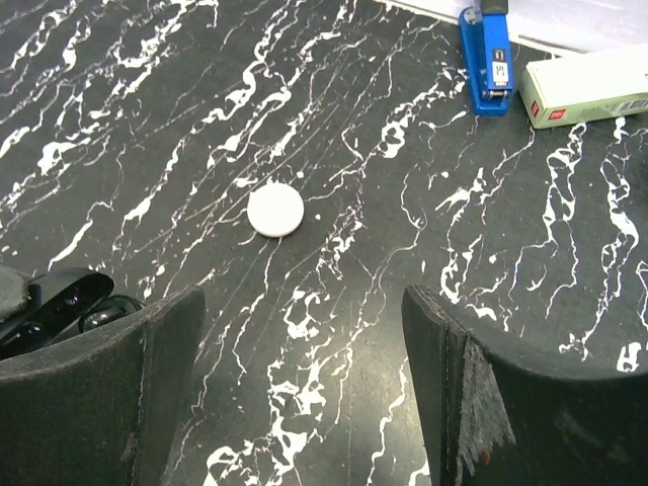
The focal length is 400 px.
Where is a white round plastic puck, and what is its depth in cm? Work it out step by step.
Position in the image: (275, 207)
Opposite edges: (247, 210), (303, 210)
Apparent span = 303 − 247 = 56 px
True span ≈ 5.0 cm
Depth = focal length × true span ÷ apparent span = 400 × 5.0 ÷ 56 = 35.7 cm
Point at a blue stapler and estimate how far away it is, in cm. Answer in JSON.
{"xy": [482, 22], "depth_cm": 38.8}
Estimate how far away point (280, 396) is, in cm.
30.4
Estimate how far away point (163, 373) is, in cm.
10.7
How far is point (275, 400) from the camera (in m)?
0.303
